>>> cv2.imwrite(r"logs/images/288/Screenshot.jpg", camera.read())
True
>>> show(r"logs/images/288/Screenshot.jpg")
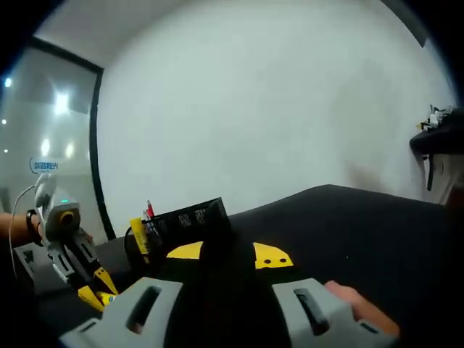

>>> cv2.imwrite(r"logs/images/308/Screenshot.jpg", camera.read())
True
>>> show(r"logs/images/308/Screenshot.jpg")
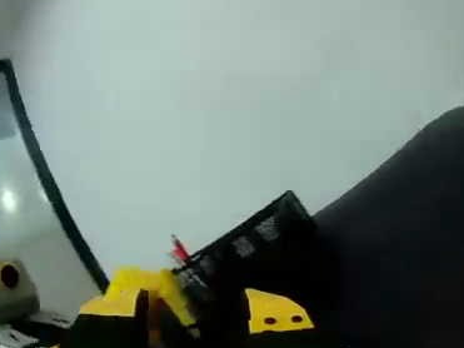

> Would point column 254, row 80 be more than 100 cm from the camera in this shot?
No
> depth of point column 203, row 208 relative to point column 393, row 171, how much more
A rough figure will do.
Roughly 29 cm
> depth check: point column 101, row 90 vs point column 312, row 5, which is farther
Point column 101, row 90
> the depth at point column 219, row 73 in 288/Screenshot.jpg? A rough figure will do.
Roughly 62 cm
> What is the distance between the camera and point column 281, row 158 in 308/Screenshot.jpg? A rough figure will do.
Roughly 60 cm
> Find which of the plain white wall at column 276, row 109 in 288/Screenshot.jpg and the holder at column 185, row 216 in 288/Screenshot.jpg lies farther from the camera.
The plain white wall
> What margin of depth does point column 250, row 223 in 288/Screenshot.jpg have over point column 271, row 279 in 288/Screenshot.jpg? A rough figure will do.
Roughly 34 cm
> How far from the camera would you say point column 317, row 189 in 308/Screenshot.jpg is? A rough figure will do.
Roughly 58 cm
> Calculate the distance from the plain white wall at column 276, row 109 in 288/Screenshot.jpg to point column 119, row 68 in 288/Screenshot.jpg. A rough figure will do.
Roughly 127 cm
